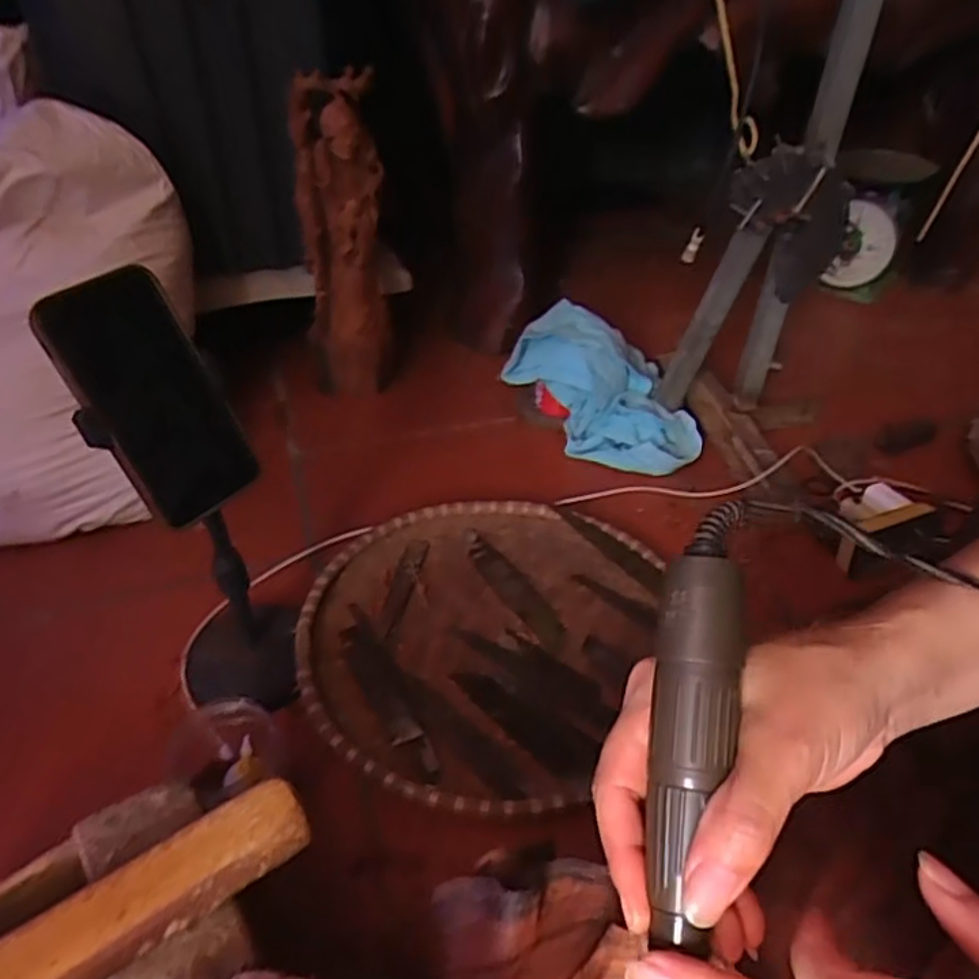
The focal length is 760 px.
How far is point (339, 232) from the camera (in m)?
0.913
